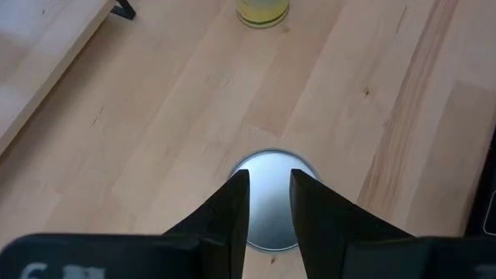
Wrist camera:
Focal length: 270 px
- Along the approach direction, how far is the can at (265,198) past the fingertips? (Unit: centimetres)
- roughly 5.4 cm
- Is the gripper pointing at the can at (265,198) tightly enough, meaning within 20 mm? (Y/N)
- N
